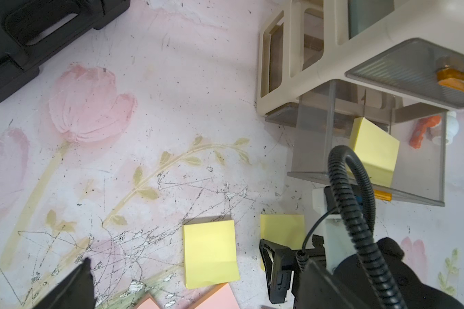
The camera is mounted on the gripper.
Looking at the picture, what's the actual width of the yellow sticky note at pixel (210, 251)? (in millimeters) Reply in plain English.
The real-world width of the yellow sticky note at pixel (210, 251) is close to 76 mm.
